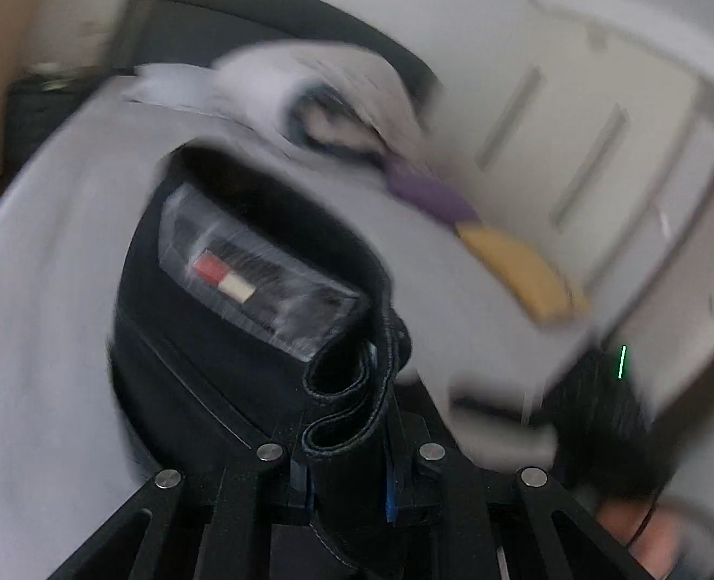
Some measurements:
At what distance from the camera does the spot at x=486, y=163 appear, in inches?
103.5
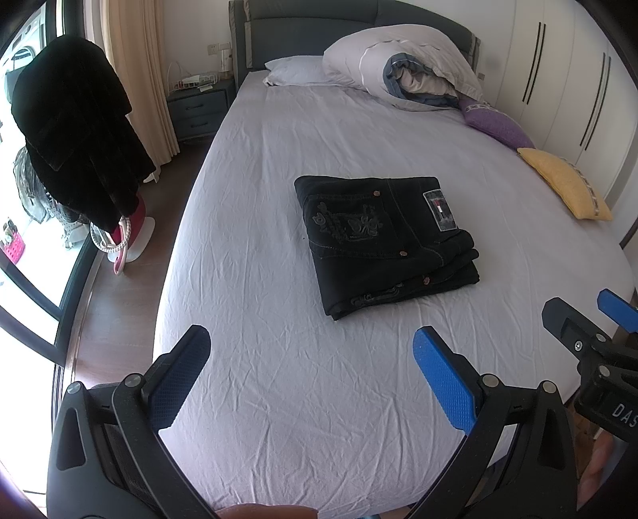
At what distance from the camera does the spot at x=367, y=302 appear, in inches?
10.5
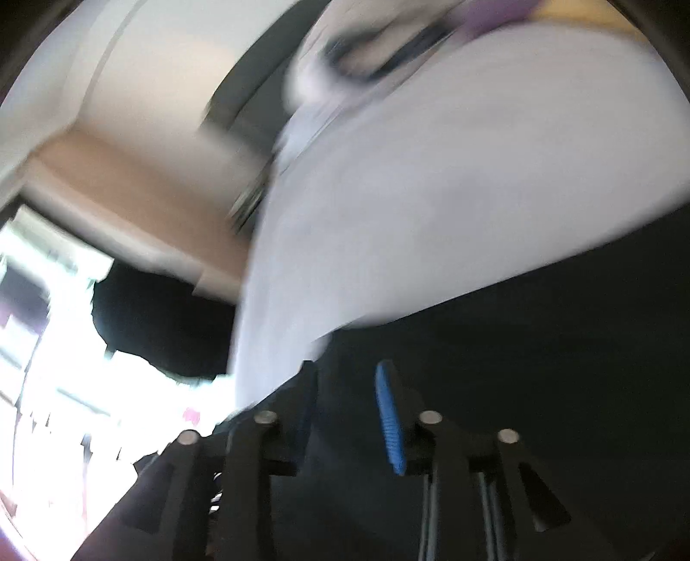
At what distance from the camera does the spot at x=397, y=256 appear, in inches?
12.1
